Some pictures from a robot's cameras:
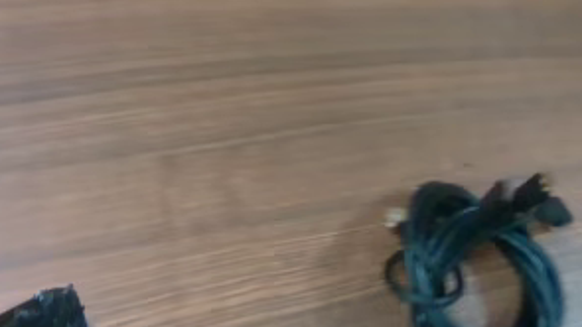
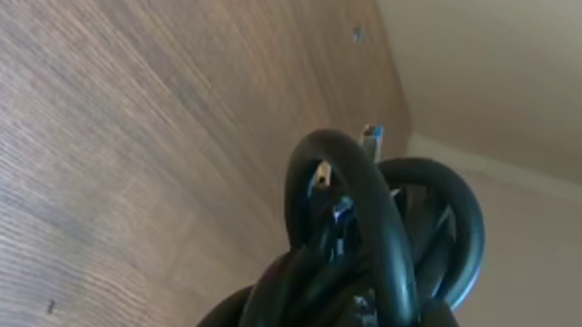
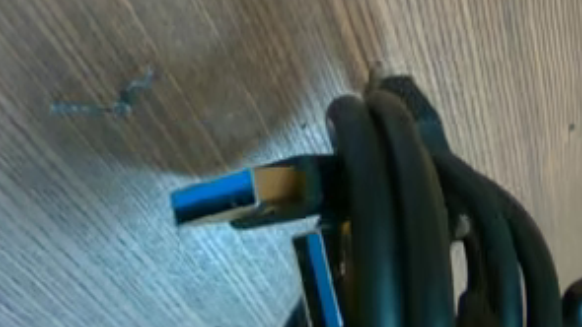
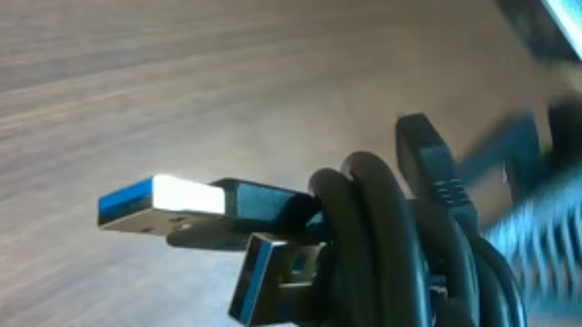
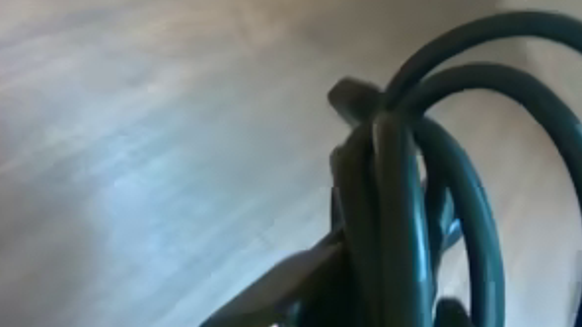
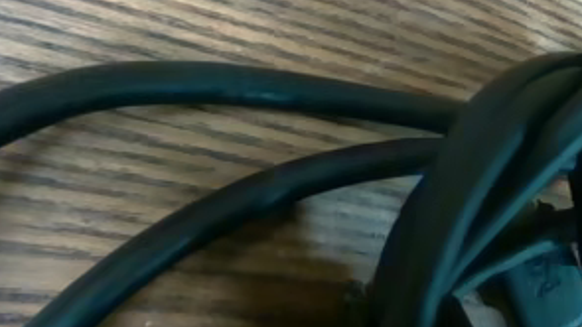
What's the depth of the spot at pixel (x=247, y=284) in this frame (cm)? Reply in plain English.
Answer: 9.6 cm.
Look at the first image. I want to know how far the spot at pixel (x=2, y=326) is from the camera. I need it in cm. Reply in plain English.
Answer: 8.5 cm or so.
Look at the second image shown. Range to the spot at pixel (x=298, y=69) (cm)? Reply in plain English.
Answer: Somewhere near 55.3 cm.
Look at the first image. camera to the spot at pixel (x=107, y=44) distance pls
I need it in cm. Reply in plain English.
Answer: 40.9 cm or so.
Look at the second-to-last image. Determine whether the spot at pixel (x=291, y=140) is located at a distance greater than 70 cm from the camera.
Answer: No
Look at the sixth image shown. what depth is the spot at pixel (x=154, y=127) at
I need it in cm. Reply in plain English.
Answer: Approximately 8.9 cm.
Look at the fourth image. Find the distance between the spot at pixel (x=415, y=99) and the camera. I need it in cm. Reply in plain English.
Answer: The spot at pixel (x=415, y=99) sits about 56.5 cm away.
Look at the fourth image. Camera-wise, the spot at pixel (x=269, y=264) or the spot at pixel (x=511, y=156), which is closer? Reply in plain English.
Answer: The spot at pixel (x=269, y=264), I think.
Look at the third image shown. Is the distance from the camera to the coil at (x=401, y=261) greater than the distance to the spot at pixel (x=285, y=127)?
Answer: No
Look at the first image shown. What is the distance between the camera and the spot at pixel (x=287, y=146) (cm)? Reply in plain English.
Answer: Estimated at 40.3 cm.
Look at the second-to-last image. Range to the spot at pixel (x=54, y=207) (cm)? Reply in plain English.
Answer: 28.3 cm from the camera.
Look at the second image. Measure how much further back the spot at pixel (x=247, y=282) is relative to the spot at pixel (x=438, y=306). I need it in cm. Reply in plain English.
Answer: Something like 50.5 cm.
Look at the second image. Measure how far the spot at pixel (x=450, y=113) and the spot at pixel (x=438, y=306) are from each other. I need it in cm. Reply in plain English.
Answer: approx 78.1 cm
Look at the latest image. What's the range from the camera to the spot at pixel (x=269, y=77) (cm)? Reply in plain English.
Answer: Roughly 9.1 cm.
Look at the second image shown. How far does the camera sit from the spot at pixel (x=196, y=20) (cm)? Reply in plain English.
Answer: Looks like 40.4 cm.
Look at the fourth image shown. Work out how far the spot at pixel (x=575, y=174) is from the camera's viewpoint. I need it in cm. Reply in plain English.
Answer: Roughly 18.9 cm.
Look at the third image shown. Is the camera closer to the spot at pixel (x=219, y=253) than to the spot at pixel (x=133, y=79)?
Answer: No
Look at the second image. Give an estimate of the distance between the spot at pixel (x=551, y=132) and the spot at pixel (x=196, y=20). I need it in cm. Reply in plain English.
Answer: roughly 53.3 cm
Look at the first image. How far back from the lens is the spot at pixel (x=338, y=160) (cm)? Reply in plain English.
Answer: It's about 40.6 cm away.
